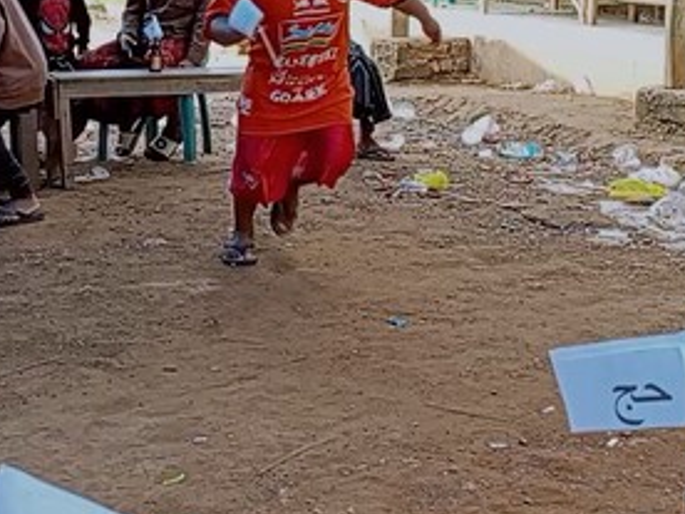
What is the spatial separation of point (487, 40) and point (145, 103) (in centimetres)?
426

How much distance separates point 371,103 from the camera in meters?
7.77

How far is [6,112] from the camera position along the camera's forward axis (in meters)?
6.17

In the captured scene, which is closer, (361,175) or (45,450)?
(45,450)

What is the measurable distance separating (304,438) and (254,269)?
6.08 ft

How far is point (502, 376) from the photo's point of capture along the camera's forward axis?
4.24 meters

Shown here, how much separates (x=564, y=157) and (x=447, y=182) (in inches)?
37.9

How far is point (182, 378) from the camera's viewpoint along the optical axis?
4.25 meters

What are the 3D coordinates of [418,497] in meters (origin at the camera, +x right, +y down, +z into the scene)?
(0.18, 0.58, 3.37)

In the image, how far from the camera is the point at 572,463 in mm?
3568

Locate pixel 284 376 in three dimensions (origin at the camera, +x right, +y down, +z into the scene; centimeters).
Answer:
(-18, 37, 427)

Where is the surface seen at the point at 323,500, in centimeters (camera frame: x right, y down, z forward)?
(-5, 59, 336)

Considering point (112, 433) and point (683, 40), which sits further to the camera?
point (683, 40)

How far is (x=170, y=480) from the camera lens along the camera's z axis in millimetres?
3479

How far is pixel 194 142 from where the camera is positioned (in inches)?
318

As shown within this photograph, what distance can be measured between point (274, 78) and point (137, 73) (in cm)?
212

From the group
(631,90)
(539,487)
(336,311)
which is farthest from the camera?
(631,90)

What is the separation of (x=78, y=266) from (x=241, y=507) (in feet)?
8.23

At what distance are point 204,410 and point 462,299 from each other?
143 centimetres

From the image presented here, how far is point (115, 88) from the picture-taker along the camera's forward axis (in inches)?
278

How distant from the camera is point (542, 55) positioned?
409 inches

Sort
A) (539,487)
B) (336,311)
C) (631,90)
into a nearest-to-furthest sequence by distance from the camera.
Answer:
1. (539,487)
2. (336,311)
3. (631,90)

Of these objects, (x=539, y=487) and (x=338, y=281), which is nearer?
(x=539, y=487)
